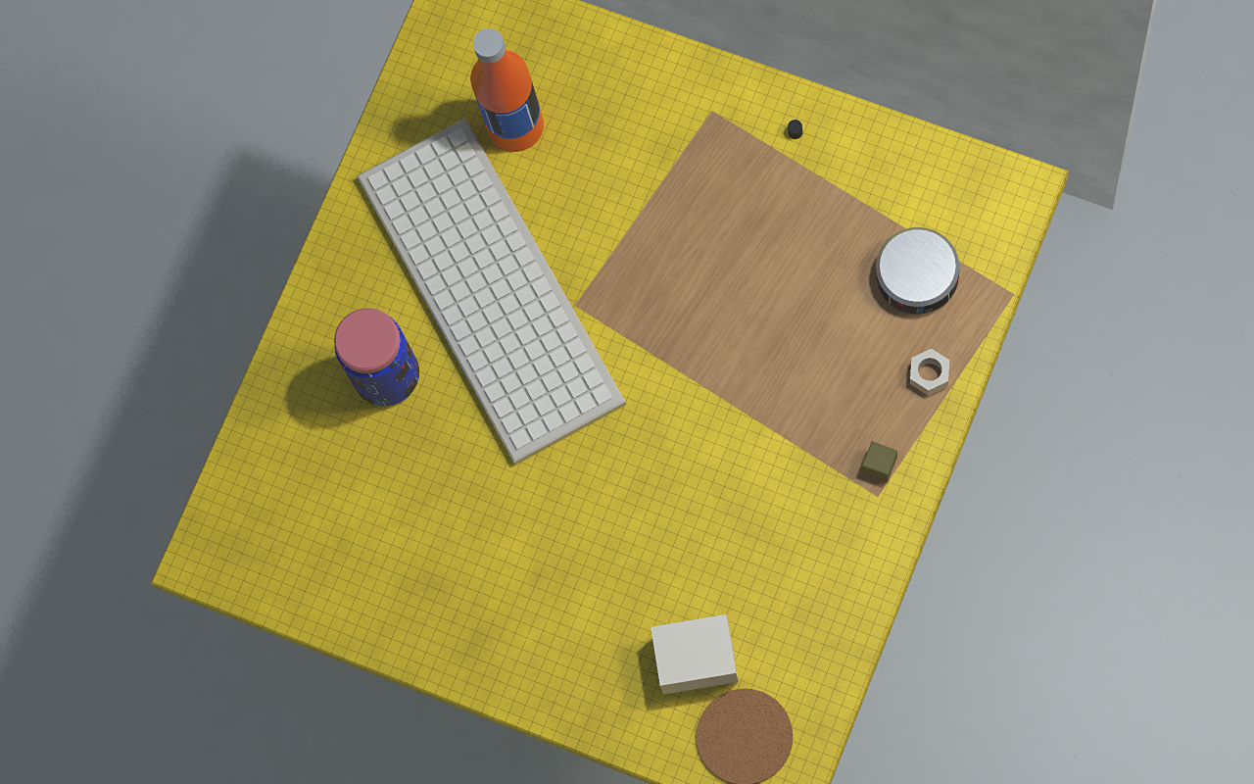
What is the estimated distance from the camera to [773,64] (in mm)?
4062

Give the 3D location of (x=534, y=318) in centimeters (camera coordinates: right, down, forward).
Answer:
(-9.6, -7.6, 324.2)

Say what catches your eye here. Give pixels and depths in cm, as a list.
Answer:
- jar [376, 357]: 312.4 cm
- cap [795, 129]: 327.2 cm

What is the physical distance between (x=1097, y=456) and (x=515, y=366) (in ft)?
3.427

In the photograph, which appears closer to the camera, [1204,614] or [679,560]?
[679,560]

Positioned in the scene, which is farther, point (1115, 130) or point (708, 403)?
point (1115, 130)

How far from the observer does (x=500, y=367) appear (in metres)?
3.230

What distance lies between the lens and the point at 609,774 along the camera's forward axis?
3.928 metres

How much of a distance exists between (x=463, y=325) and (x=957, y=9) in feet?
2.556

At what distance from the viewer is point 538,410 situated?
3.214 metres

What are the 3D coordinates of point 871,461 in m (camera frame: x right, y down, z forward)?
(0.246, 0.069, 3.158)

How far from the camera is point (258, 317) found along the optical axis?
13.558 feet

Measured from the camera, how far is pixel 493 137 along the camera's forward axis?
3.295m

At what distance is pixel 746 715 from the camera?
10.248 feet

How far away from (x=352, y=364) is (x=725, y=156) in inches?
18.33

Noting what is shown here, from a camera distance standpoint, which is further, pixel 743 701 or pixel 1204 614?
pixel 1204 614

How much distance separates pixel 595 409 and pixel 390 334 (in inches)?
9.13

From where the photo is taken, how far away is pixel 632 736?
313.2cm
